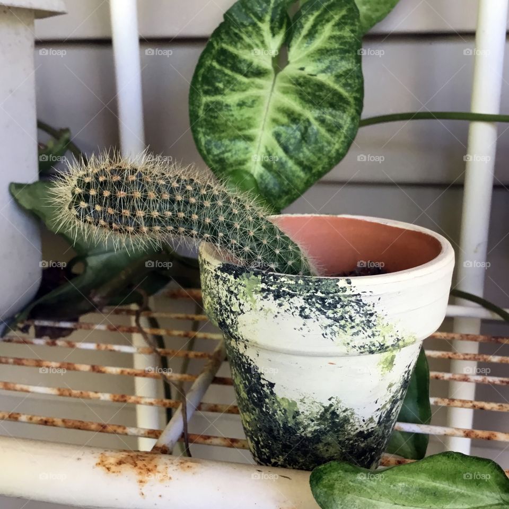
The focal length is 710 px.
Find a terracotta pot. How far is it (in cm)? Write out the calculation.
Position in the image: (329, 336)
Opposite edges: (257, 459), (395, 221)
Apparent size = √((395 - 257)² + (459 - 221)²) = 275 px
True size ≈ 11.9 cm
Depth = focal length · true size / apparent size = 710 · 11.9 / 275 = 30.7 cm
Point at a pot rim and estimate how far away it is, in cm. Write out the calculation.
Position in the image: (374, 279)
Opposite edges: (210, 255), (452, 255)
Apparent size = 452 - 210 = 242 px
True size ≈ 10.2 cm
Depth = focal length · true size / apparent size = 710 · 10.2 / 242 = 29.9 cm
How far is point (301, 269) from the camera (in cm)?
32.1
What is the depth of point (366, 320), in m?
0.288
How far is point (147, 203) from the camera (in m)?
0.291
